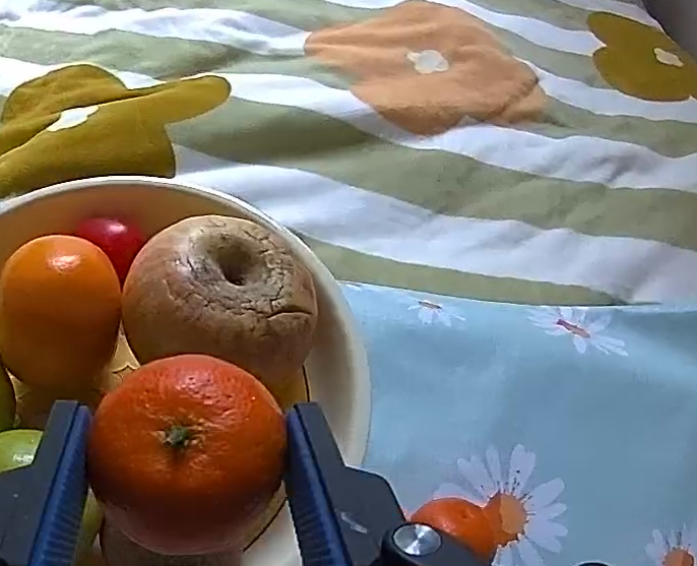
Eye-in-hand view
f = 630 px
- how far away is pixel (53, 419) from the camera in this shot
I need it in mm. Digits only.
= 102
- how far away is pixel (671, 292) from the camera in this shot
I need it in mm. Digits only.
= 550
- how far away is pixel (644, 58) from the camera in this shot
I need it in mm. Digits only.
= 803
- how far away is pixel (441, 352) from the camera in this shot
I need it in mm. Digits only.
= 286
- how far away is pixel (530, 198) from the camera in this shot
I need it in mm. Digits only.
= 610
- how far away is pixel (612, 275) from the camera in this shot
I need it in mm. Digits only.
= 557
